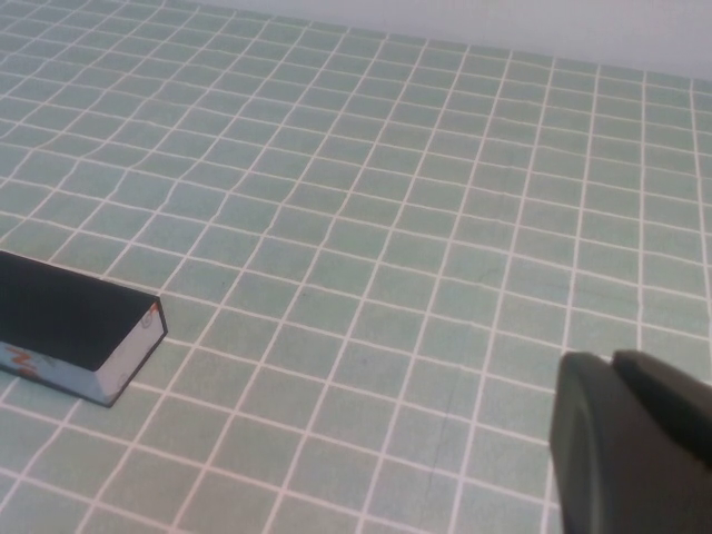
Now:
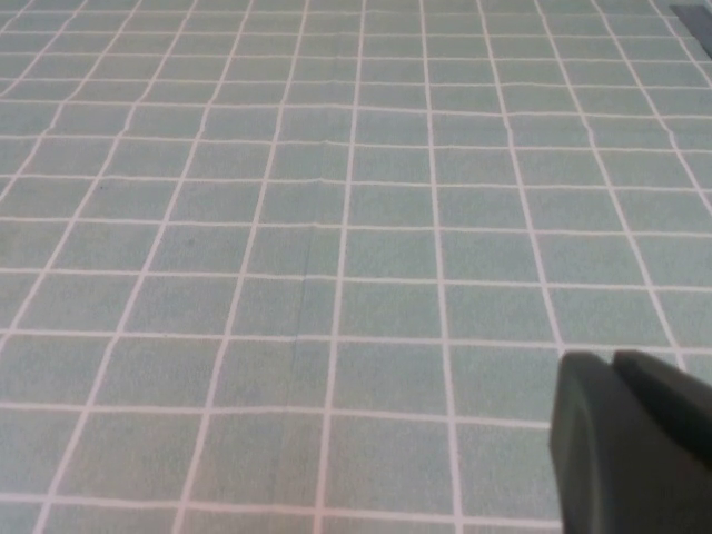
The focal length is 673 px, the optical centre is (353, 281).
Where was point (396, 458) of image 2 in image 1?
out of view
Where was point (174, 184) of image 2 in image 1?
[357, 302]
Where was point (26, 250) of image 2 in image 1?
[247, 343]
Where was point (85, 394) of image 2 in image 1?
[281, 478]
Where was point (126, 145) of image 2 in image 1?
[325, 256]
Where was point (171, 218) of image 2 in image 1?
[352, 335]
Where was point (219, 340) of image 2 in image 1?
[377, 457]
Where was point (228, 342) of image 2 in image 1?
[383, 460]
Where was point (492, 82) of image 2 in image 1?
[636, 247]
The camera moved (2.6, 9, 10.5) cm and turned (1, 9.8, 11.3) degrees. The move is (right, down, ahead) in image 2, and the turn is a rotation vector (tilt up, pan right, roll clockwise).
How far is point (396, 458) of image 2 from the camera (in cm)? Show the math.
In image 1: out of view, so can't triangulate
Depth by eye ≈ 25.6 cm
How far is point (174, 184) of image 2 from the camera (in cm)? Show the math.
In image 1: (357, 302)
Lens distortion: small
Corrected for the turn = (357, 302) rotated by (-1, -9.8, -11.3) degrees = (247, 324)
Disparity in y = 324 − 184 = 140 px
Pixels from centre = 324 − 281 = 43 px
Depth = (focal length × move down − pixels from centre × move ahead) ÷ disparity = (673 × 9 − 43 × 10.5) ÷ 140 = (6057 − 451.5) ÷ 140 = 5605.5 ÷ 140 = 40.0 cm
